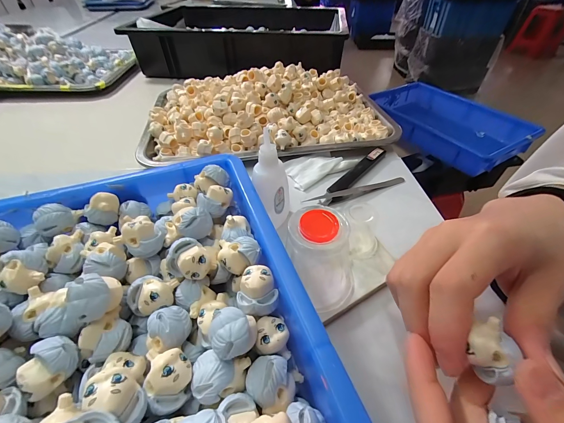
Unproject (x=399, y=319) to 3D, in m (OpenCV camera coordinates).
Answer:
(0.088, 0.080, 0.200)

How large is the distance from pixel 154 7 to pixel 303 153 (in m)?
1.335

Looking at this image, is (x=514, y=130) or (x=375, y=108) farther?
(x=514, y=130)

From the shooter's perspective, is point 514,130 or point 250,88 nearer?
point 250,88

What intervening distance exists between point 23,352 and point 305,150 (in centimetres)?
29.8

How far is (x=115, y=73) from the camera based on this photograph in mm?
543

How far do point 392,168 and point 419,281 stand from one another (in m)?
0.224

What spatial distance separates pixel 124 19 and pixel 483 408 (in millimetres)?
1503

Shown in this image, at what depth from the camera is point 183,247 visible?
0.560 ft

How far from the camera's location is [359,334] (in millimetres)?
192

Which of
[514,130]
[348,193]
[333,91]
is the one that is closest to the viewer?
[348,193]

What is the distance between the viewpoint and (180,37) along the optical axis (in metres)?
0.517

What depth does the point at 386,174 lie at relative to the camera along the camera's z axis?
32.3cm

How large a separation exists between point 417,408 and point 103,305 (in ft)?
0.528

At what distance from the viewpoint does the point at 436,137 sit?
0.599 m

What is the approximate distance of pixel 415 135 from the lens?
646 mm

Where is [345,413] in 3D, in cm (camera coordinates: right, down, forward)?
(2.8, 8.8, 11.9)

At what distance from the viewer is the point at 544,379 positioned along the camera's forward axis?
10.7cm

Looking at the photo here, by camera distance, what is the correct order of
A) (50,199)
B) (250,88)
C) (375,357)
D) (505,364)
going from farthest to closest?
1. (250,88)
2. (50,199)
3. (375,357)
4. (505,364)

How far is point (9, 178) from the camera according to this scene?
1.056 ft

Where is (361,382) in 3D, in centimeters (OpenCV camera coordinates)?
(5.0, 10.6, 16.7)

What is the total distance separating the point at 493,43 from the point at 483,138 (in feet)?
6.785

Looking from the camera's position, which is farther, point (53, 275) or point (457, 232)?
point (53, 275)
